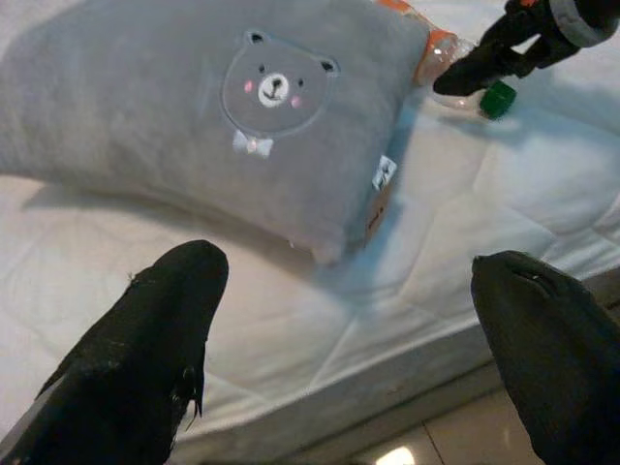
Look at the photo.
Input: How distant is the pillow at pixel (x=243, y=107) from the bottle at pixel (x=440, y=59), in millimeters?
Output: ~247 mm
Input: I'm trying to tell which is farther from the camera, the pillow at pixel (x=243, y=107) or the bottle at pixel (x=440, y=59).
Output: the bottle
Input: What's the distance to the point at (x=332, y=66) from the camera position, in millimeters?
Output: ~289 mm
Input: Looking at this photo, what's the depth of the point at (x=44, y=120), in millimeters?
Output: ~339 mm
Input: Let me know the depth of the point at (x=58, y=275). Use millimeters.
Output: ~397 mm
